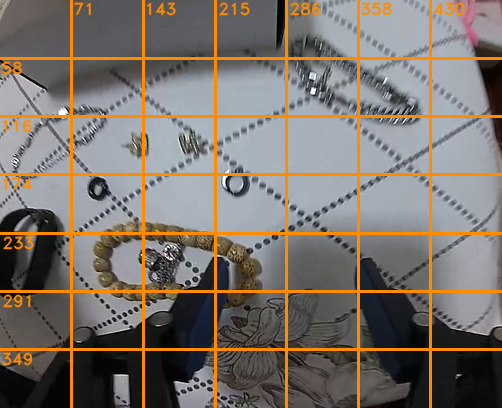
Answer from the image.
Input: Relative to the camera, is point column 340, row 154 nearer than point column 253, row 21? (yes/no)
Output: No
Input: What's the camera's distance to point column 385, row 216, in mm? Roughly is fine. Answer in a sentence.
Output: Point column 385, row 216 has a depth from the camera of 140 mm.
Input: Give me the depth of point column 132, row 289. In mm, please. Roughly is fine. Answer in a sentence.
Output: From the look of it, point column 132, row 289 is 148 mm from the camera.
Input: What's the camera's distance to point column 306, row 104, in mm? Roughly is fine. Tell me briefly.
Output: Point column 306, row 104 is at a depth of 146 mm.
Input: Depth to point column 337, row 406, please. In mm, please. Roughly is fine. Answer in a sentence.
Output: From where the picture was taken, point column 337, row 406 is about 135 mm away.
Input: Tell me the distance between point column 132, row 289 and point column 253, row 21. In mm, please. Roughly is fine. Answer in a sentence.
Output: Point column 132, row 289 and point column 253, row 21 sit about 159 mm from each other.
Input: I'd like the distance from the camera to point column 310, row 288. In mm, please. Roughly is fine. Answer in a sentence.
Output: The estimated depth of point column 310, row 288 from the camera is 142 mm.
